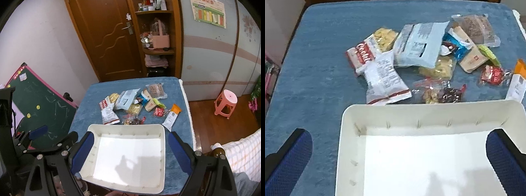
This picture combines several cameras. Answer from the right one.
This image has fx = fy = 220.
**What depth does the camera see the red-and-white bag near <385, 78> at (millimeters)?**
About 423 mm.

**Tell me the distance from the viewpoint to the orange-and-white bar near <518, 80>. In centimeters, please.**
About 42.6 cm.

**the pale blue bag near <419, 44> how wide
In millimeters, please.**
About 106 mm.

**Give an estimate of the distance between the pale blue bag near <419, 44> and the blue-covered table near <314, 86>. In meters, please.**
About 0.262 m.

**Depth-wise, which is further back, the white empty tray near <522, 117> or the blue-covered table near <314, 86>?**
The blue-covered table.

